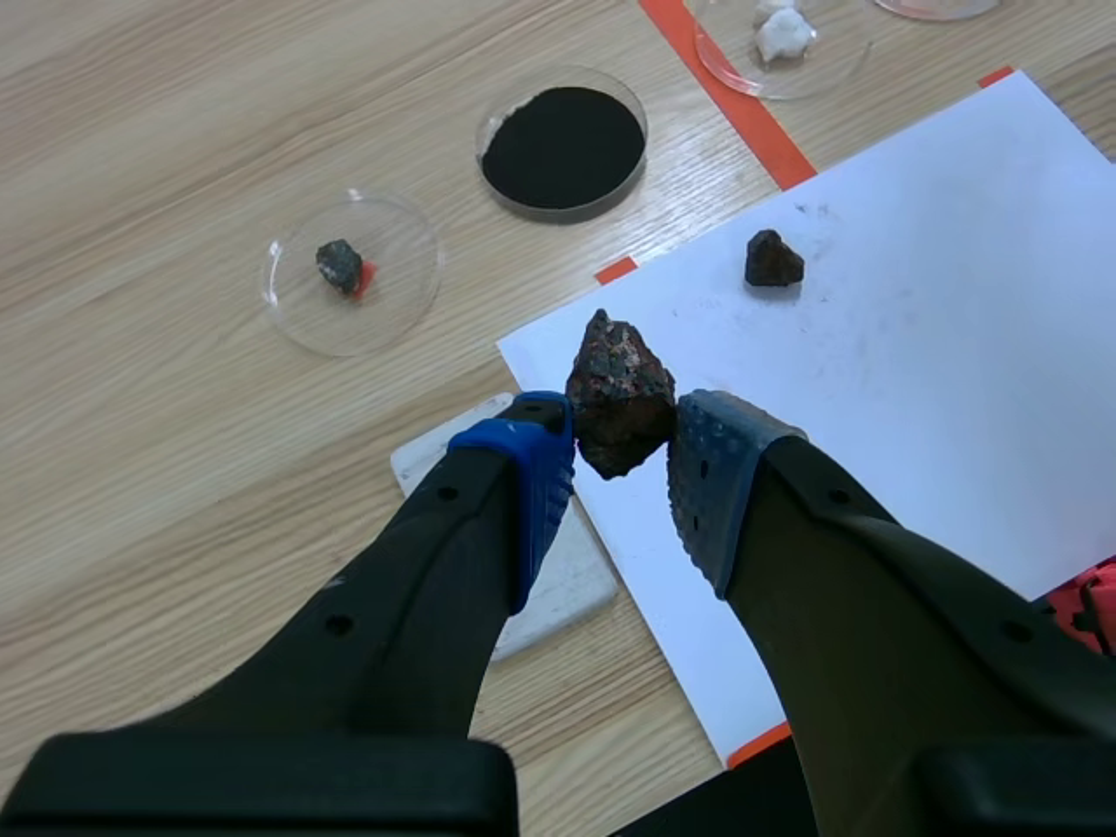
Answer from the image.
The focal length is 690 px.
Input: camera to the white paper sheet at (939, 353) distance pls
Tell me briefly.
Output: The white paper sheet at (939, 353) sits about 11.7 in away.
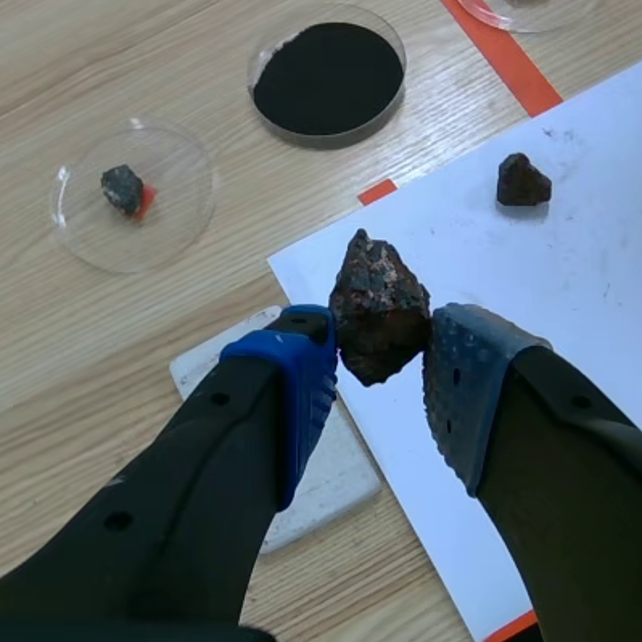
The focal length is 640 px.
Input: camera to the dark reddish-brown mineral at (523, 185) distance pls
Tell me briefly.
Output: The dark reddish-brown mineral at (523, 185) sits about 11.8 in away.
